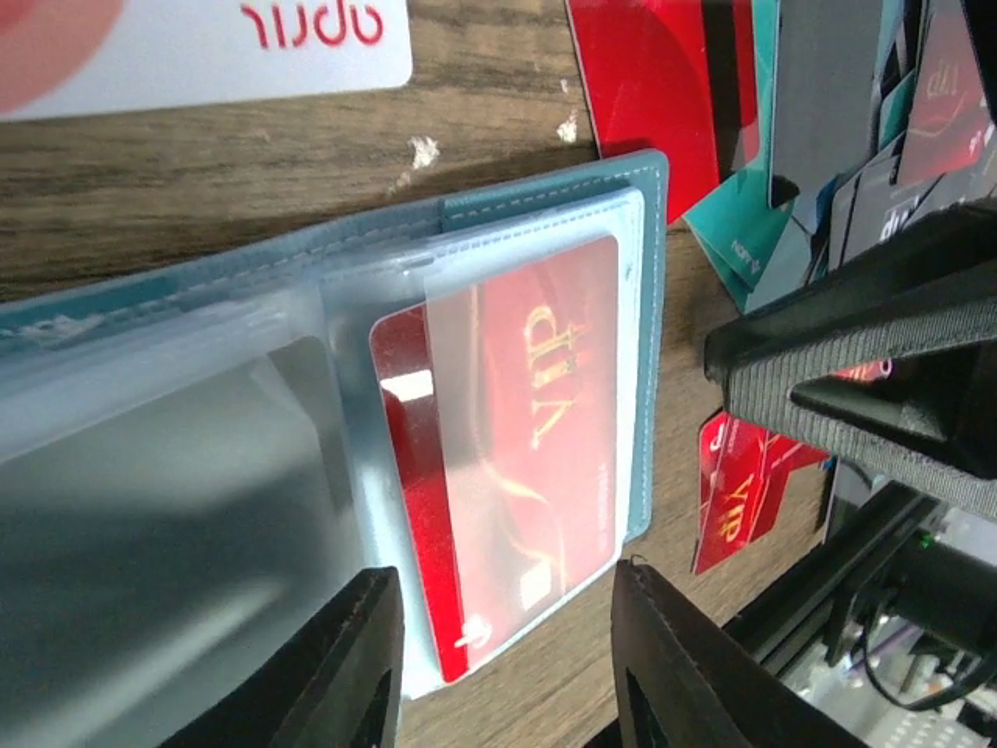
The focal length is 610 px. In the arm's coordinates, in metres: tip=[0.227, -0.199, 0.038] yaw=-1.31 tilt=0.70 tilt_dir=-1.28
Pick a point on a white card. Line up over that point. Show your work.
White card: at (73, 55)
Going straight down, the gripper lands at: (431, 536)
Gap right in the picture ≈ -0.034 m
Gap up in the picture ≈ 0.076 m
Picture right, in the arm's axes = (cos(yaw), sin(yaw)) = (cos(-1.31), sin(-1.31)) = (0.258, -0.966)
Picture up, in the arm's axes = (-sin(yaw), cos(yaw)) = (0.966, 0.258)
Move = gap right × picture right + gap up × picture up = -0.034 × (0.258, -0.966) + 0.076 × (0.966, 0.258) = (0.065, 0.052) m
Target = tip + move = (0.227, -0.199) + (0.065, 0.052) = (0.292, -0.147) m
Length of the move = √(0.065² + 0.052²) = 0.083 m
Lined up before the move (within 0.02 m)? 0.083 ≥ 0.02, so no
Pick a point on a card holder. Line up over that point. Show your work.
Card holder: at (215, 429)
Going straight down, the gripper lands at: (431, 536)
Gap right in the picture ≈ -0.031 m
Gap up in the picture ≈ 0.032 m
Picture right, in the arm's axes = (cos(yaw), sin(yaw)) = (cos(-1.31), sin(-1.31)) = (0.258, -0.966)
Picture up, in the arm's axes = (-sin(yaw), cos(yaw)) = (0.966, 0.258)
Move = gap right × picture right + gap up × picture up = -0.031 × (0.258, -0.966) + 0.032 × (0.966, 0.258) = (0.023, 0.038) m
Target = tip + move = (0.227, -0.199) + (0.023, 0.038) = (0.250, -0.161) m
Length of the move = √(0.023² + 0.038²) = 0.044 m
Lined up before the move (within 0.02 m)? 0.044 ≥ 0.02, so no
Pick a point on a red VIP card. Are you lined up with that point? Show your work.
Red VIP card: at (496, 373)
Going straight down, the gripper lands at: (431, 536)
Gap right in the picture ≈ 0.015 m
Gap up in the picture ≈ 0.027 m
Picture right, in the arm's axes = (cos(yaw), sin(yaw)) = (cos(-1.31), sin(-1.31)) = (0.258, -0.966)
Picture up, in the arm's axes = (-sin(yaw), cos(yaw)) = (0.966, 0.258)
Move = gap right × picture right + gap up × picture up = 0.015 × (0.258, -0.966) + 0.027 × (0.966, 0.258) = (0.030, -0.008) m
Target = tip + move = (0.227, -0.199) + (0.030, -0.008) = (0.257, -0.207) m
Length of the move = √(0.030² + (-0.008)²) = 0.031 m
Lined up (within 0.02 m)? 0.031 ≥ 0.02, so no
